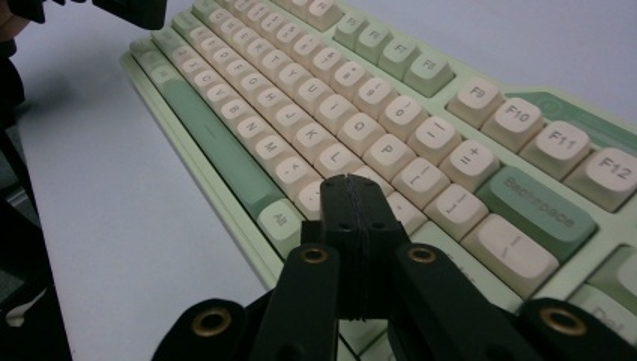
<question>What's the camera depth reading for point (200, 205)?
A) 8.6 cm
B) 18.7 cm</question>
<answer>B)</answer>
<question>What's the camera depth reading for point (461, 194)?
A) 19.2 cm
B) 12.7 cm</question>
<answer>B)</answer>
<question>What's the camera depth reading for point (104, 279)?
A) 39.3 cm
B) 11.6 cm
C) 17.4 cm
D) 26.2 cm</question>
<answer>C)</answer>
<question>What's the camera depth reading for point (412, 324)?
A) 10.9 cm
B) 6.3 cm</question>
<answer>B)</answer>
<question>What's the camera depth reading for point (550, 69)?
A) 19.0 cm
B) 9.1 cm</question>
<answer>A)</answer>
